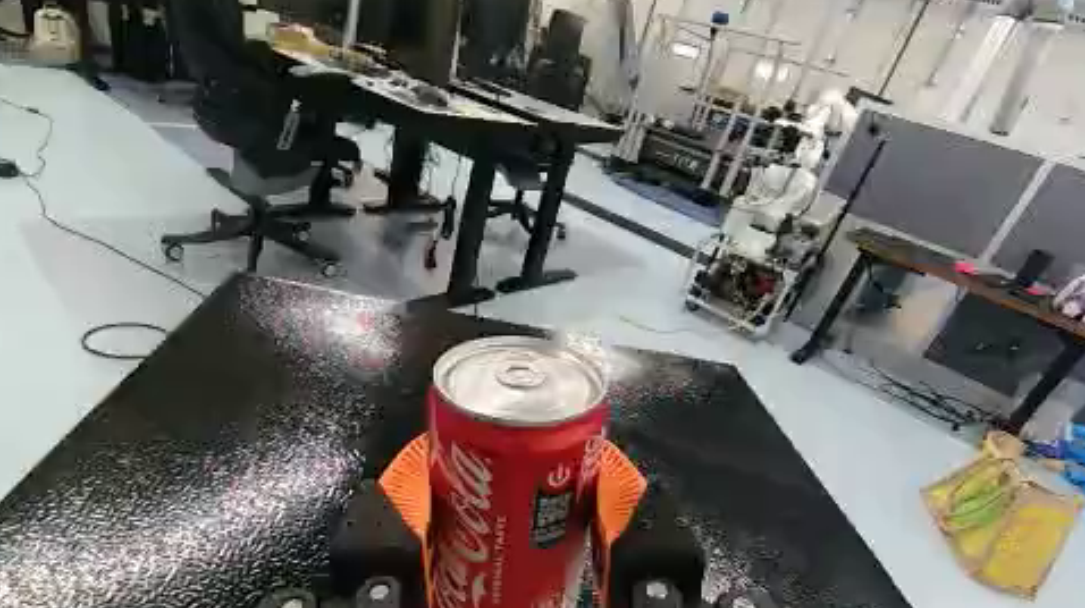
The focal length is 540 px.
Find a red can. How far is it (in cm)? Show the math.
Position in the image: (516, 404)
Edges: (432, 497), (593, 497)
Apparent size = 593 - 432 = 161 px
Real size ≈ 5.0 cm
Depth = focal length × real size / apparent size = 540 × 5.0 / 161 = 16.8 cm
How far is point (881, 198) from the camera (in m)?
2.879
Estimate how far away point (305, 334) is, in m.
0.413
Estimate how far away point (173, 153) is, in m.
3.103
